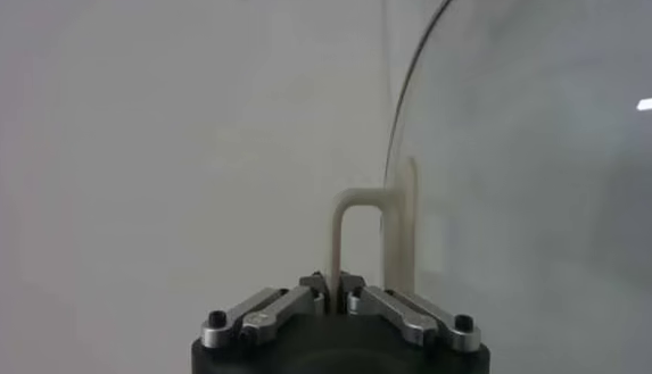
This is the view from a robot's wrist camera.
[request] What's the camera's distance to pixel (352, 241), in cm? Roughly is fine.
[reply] 60
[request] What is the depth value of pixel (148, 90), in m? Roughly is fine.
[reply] 0.58
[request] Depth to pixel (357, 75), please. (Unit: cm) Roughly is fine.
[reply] 58
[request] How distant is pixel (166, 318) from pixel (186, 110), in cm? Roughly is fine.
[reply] 34
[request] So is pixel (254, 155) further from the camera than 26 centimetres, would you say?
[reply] Yes.
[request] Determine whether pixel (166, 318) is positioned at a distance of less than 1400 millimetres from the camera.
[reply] Yes.
